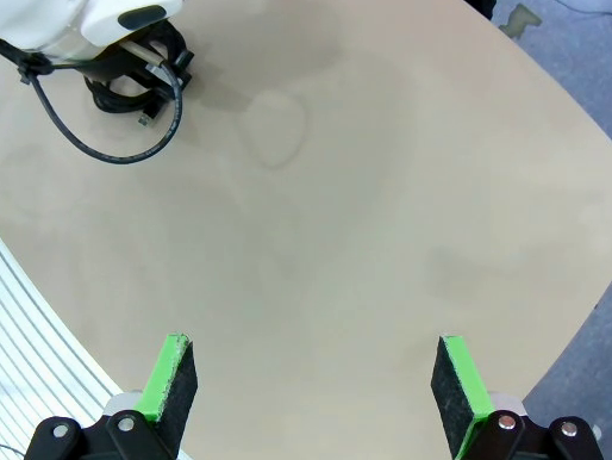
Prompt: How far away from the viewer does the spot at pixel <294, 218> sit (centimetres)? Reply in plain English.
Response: In this image, the depth of the spot at pixel <294, 218> is roughly 43.3 cm.

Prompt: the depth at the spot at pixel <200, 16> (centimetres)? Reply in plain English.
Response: The spot at pixel <200, 16> appears at a camera distance of 45.6 cm.

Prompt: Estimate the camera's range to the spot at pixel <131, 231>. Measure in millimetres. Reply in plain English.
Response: The spot at pixel <131, 231> is at a depth of 441 mm.

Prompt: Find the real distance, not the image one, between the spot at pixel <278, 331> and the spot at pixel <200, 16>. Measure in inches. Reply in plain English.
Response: The spot at pixel <278, 331> and the spot at pixel <200, 16> are 14.6 in apart.

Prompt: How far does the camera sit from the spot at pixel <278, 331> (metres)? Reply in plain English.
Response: The estimated depth of the spot at pixel <278, 331> from the camera is 0.425 m.

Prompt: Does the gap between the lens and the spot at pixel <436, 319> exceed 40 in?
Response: No.

